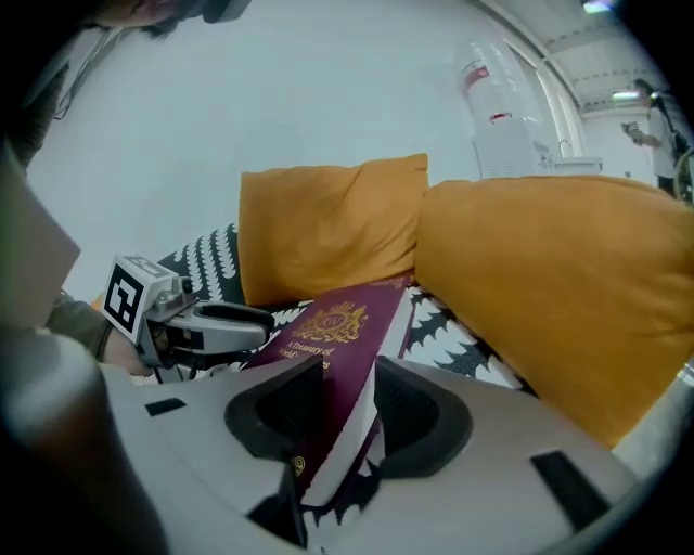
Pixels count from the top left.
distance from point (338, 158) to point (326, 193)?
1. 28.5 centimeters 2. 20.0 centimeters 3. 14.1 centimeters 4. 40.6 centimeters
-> 1
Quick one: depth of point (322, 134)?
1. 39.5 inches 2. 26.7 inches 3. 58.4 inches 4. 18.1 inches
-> 4
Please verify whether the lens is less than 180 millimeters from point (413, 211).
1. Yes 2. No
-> 2
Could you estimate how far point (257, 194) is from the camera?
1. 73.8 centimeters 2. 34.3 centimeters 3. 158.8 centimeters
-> 2
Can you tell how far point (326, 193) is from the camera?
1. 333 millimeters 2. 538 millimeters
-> 1
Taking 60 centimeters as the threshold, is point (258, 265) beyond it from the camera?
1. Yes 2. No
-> 2
